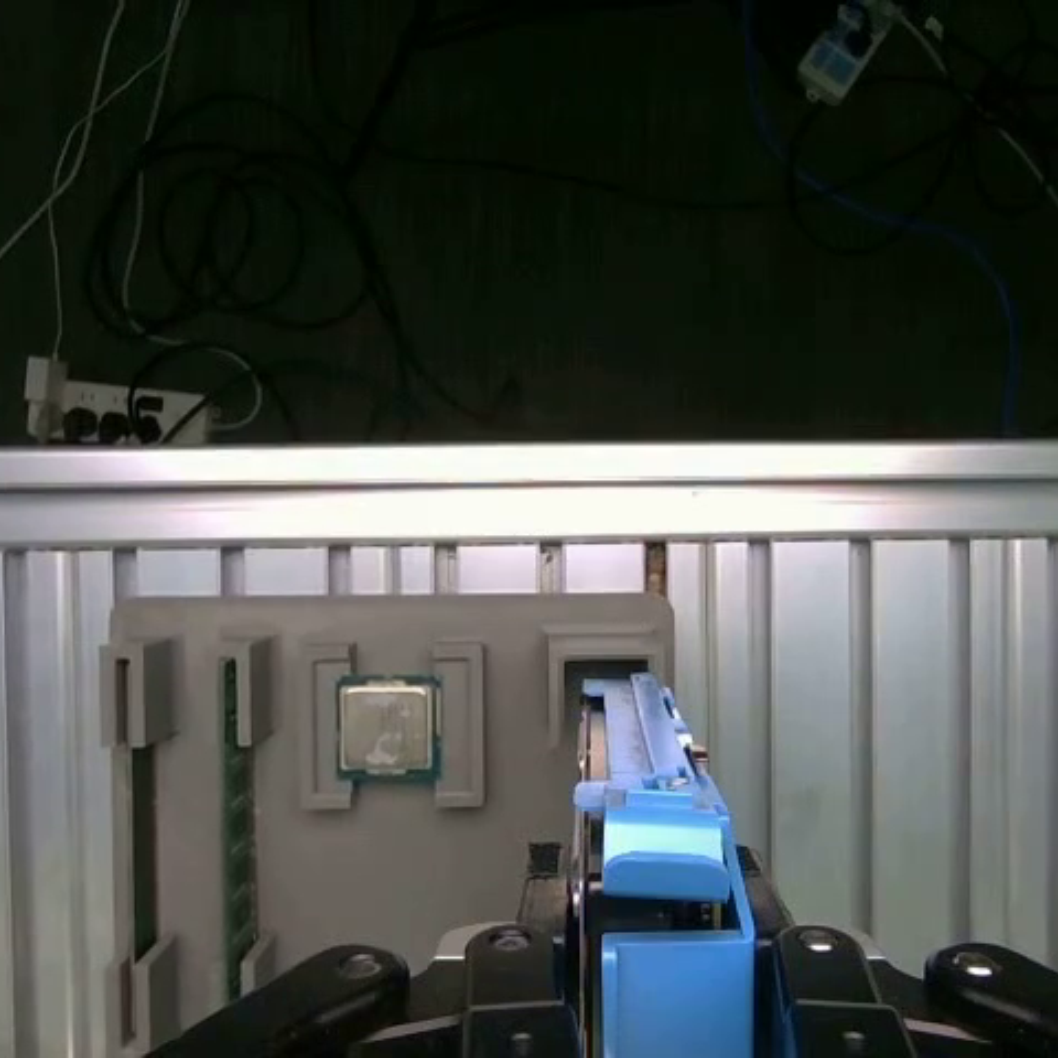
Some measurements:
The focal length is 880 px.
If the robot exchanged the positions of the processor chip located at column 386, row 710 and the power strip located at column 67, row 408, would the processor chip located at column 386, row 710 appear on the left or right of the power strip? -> left
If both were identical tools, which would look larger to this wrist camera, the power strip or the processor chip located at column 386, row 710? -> the processor chip
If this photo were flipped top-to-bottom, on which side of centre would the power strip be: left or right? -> left
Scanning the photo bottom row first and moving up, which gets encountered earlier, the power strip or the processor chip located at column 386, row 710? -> the processor chip
